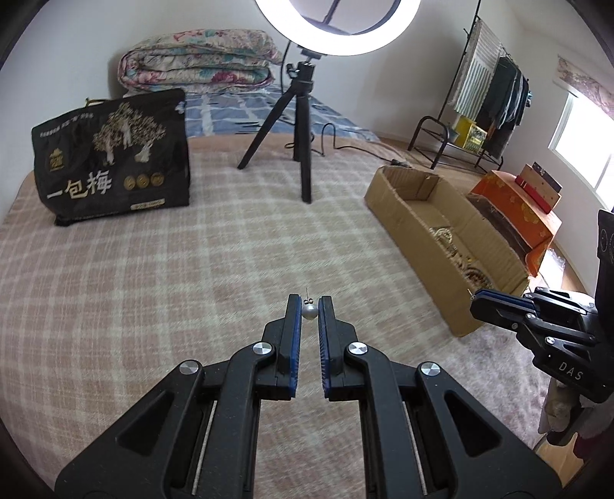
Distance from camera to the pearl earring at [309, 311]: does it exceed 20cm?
Nope
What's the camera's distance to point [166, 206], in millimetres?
261mm
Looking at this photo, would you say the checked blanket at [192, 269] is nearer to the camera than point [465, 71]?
Yep
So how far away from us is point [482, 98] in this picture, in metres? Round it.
1.39m
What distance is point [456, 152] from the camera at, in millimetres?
2166mm
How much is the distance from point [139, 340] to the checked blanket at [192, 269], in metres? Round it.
0.09m
